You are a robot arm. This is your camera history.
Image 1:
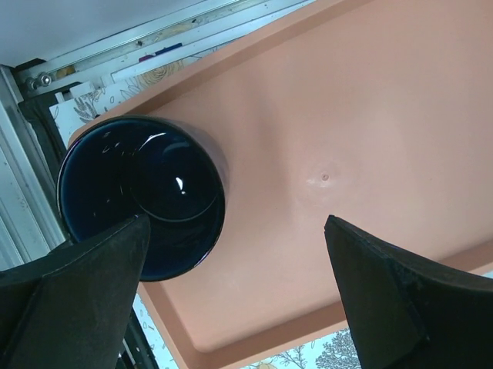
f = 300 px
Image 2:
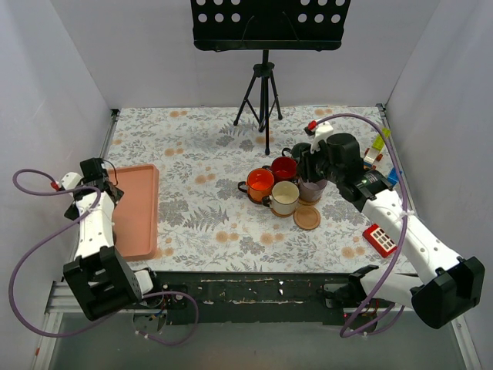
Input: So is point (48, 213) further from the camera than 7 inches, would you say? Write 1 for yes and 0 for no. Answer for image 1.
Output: 1
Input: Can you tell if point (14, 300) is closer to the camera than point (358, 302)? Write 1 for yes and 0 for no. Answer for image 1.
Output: 1
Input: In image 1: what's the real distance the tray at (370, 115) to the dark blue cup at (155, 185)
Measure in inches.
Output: Best guess: 7.0 inches.
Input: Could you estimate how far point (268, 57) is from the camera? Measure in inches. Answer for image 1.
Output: Estimated at 9.0 inches.
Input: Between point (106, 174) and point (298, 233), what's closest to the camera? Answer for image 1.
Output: Point (106, 174), it seems.
